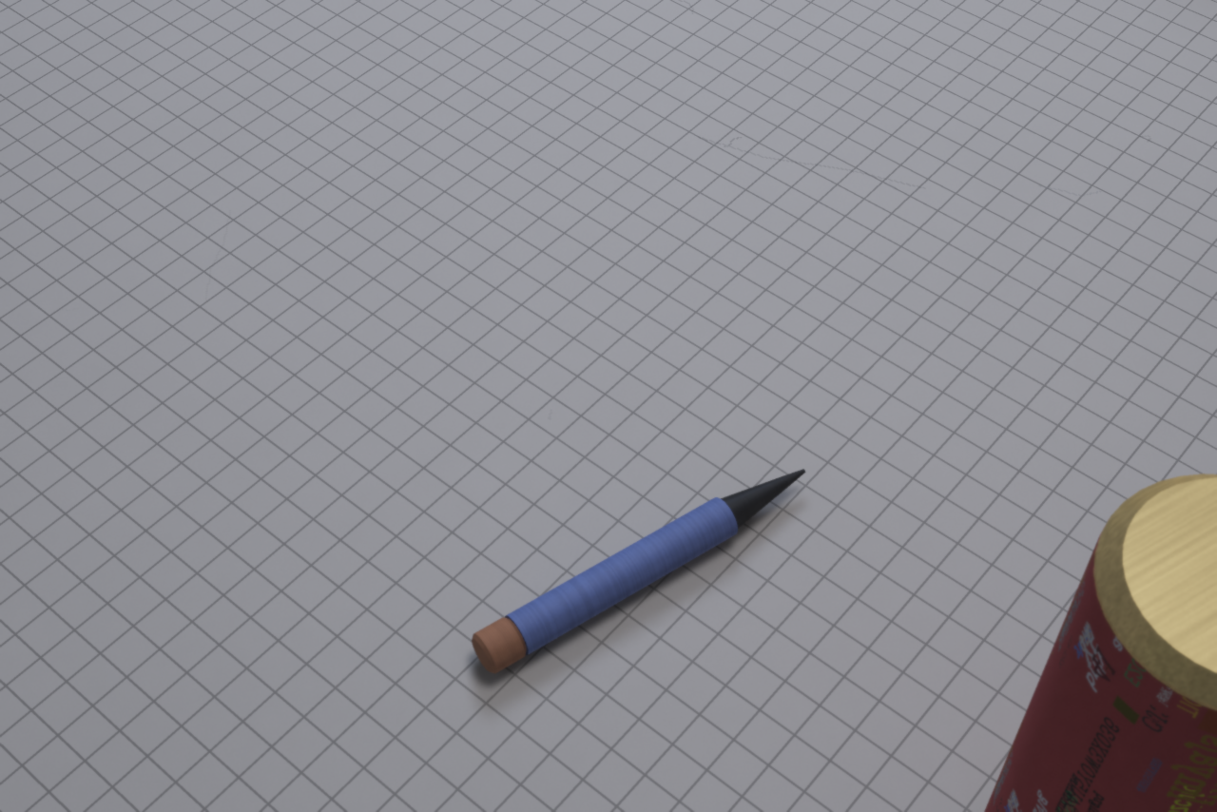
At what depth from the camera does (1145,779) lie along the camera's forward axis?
296 millimetres

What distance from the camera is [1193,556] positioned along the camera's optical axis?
0.936 ft

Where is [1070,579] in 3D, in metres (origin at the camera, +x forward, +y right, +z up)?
(0.441, 0.131, -0.049)

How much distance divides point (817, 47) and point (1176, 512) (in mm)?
343

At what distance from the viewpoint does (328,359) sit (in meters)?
0.495

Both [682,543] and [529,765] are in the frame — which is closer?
[529,765]

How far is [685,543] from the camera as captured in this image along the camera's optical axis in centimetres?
43.6

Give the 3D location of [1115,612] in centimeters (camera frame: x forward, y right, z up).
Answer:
(28.1, 9.1, -3.7)

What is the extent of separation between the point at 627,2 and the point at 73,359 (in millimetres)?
257

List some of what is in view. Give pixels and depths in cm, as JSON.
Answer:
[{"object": "marker", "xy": [621, 575], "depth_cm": 42.9}]

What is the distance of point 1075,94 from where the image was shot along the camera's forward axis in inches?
22.71

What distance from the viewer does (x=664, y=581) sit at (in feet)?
1.448

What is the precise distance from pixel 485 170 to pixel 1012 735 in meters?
0.267

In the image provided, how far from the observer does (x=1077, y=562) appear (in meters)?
0.445

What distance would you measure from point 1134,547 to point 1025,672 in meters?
0.144

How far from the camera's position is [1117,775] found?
30.1 centimetres

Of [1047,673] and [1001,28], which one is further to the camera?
[1001,28]

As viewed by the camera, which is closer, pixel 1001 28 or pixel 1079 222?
pixel 1079 222
